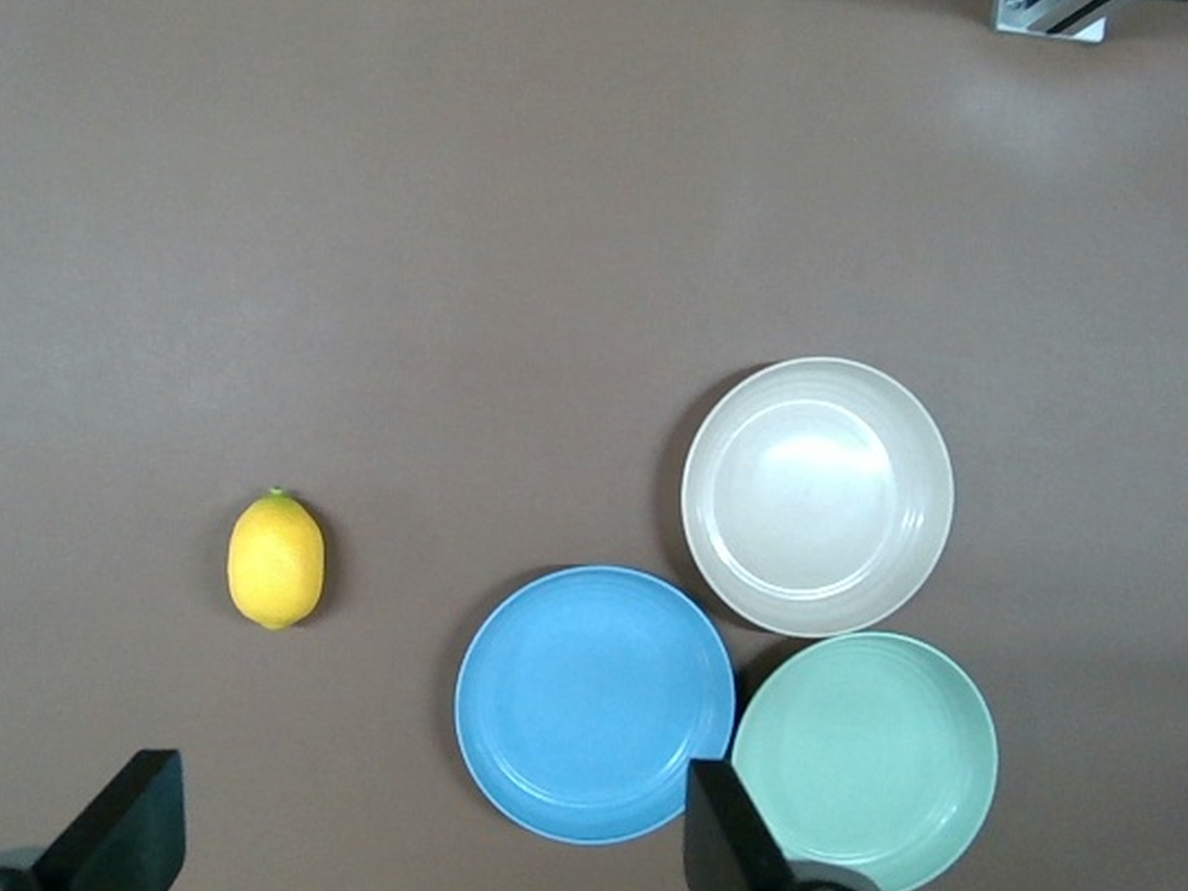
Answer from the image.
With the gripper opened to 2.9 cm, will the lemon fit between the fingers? Nope.
